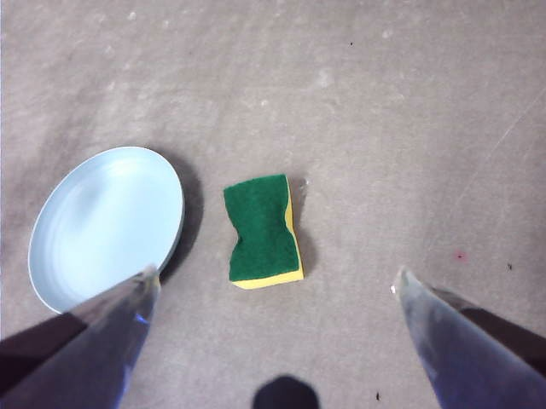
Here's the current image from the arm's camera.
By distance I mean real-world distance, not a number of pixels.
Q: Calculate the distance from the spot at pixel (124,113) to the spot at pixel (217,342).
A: 341 millimetres.
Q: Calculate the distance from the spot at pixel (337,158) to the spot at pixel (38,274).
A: 362 millimetres.
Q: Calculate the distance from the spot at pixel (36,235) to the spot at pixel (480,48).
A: 536 millimetres.
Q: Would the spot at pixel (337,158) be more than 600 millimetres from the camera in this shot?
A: Nope.
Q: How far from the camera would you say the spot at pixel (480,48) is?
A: 396 millimetres.
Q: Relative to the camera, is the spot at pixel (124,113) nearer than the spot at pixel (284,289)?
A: Nope.
